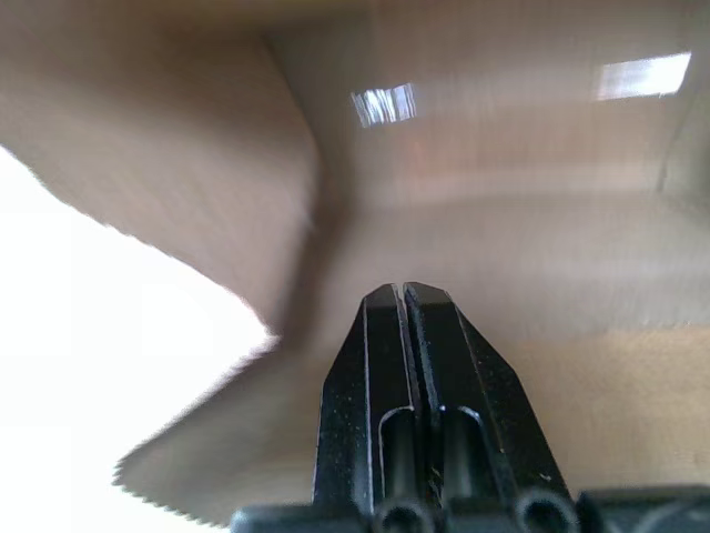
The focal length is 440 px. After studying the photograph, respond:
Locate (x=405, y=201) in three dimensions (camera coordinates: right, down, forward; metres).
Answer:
(0.023, -0.026, 0.178)

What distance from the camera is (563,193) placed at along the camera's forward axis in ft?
0.539

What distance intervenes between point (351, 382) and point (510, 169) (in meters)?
0.130

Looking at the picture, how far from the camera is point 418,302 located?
3.17 inches

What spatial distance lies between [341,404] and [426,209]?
124 mm

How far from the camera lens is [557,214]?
6.35 inches

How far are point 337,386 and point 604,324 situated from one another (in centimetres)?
9.6

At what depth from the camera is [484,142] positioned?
166 mm

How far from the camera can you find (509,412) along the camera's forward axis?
62 millimetres

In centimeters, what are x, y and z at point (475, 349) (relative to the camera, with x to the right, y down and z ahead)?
(2.0, 1.3, 7.1)

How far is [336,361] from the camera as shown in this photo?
7.1 cm

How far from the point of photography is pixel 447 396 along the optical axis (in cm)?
6.3

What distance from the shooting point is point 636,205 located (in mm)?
156

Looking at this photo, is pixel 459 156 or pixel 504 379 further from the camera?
pixel 459 156

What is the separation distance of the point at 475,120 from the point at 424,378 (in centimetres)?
12.7

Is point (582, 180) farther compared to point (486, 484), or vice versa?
point (582, 180)

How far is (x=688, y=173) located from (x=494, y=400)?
5.67 inches

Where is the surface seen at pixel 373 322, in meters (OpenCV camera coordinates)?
(0.004, 0.010, 0.077)

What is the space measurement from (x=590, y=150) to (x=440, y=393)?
13.7cm

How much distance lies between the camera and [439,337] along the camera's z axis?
0.237ft

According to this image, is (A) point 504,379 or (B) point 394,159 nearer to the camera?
(A) point 504,379
